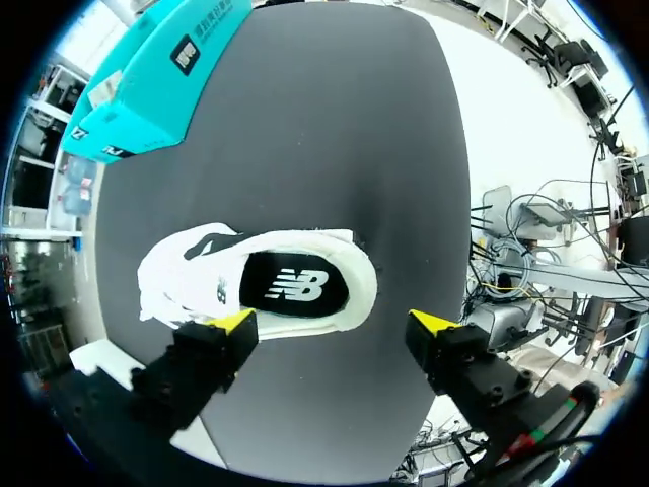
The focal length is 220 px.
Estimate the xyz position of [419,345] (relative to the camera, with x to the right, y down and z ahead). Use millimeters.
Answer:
(42, 49, 84)

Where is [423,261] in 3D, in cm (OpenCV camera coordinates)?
(11.0, 2.6, 23.3)

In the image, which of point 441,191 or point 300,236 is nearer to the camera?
point 300,236

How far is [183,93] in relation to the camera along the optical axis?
20.2 centimetres

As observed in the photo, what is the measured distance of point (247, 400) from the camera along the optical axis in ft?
0.78

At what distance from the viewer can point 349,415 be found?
235 millimetres

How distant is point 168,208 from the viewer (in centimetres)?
24.2

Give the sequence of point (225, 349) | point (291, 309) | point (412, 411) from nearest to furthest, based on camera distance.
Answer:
1. point (225, 349)
2. point (291, 309)
3. point (412, 411)

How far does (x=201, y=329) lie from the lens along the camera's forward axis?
6.6cm

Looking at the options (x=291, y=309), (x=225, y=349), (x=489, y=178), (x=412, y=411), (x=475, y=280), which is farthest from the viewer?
(x=489, y=178)

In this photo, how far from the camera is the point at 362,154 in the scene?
0.24 meters

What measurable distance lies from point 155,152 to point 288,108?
236mm

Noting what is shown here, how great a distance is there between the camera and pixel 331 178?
236 millimetres

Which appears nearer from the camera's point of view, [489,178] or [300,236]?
[300,236]

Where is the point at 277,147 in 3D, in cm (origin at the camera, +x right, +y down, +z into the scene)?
(-6.3, -11.1, 23.8)

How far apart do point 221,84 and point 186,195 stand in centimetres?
18.8

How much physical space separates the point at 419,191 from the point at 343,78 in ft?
0.62

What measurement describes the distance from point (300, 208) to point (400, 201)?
11.4cm

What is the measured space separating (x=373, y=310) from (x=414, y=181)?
0.524ft

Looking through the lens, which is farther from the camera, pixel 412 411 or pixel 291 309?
pixel 412 411

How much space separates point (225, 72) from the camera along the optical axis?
243mm

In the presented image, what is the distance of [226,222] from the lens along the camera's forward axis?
9.41 inches

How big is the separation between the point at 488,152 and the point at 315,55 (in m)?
1.24
